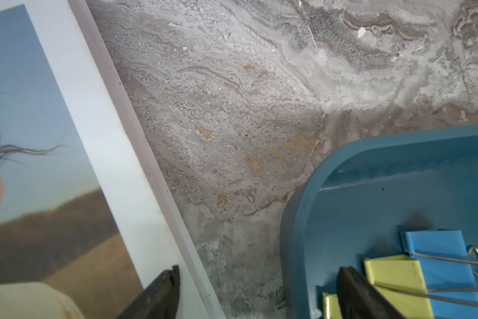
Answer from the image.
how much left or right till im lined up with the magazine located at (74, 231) left by 81 millimetres
